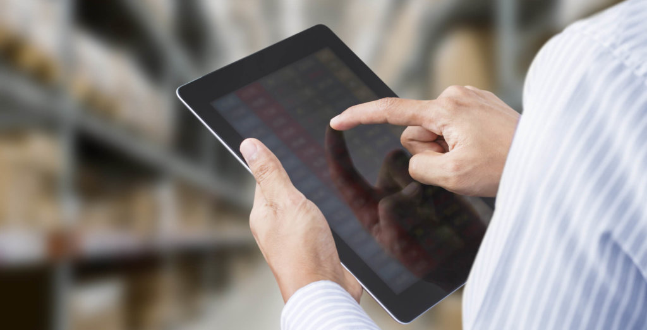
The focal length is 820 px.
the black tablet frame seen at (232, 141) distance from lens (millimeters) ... 581
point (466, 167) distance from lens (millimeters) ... 577
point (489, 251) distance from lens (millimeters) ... 441
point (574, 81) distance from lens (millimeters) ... 411
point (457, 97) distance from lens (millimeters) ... 602
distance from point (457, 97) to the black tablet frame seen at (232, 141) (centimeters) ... 17
